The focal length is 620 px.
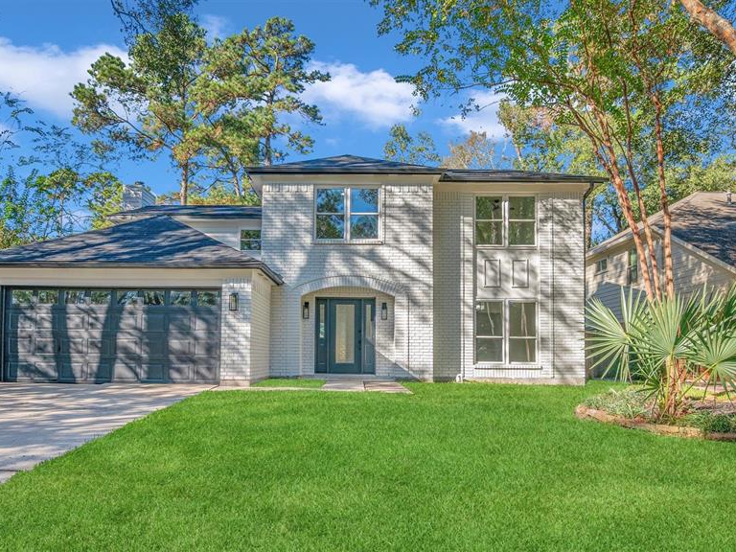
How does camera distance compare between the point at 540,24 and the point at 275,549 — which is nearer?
the point at 275,549

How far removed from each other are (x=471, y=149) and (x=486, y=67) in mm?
21412

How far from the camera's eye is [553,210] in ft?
53.0

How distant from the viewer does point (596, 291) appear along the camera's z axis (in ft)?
76.0

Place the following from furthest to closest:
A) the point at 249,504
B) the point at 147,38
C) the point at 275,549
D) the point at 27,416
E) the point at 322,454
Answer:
the point at 147,38 > the point at 27,416 > the point at 322,454 > the point at 249,504 > the point at 275,549

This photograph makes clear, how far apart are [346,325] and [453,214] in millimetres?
4039

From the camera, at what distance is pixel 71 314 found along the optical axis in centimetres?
1329

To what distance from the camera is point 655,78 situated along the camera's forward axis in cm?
1337

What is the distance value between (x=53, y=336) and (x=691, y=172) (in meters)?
27.4

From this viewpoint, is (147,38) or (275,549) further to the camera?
(147,38)

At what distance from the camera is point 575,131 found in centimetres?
2878

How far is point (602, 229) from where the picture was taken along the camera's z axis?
112 feet

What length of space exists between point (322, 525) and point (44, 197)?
2040 cm

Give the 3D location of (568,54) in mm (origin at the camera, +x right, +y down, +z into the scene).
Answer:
(4304, -4767, 13384)

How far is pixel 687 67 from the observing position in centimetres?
1348

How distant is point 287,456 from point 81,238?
36.2 feet

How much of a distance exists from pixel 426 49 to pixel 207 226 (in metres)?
7.64

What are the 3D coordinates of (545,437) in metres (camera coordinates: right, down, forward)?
(1.93, 1.76, 6.77)

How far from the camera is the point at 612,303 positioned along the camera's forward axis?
826 inches

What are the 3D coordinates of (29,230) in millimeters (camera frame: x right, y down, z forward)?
(-11424, -1537, 20430)

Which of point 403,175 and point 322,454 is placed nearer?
point 322,454

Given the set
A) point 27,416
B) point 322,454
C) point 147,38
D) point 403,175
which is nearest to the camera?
point 322,454

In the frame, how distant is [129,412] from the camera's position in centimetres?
852
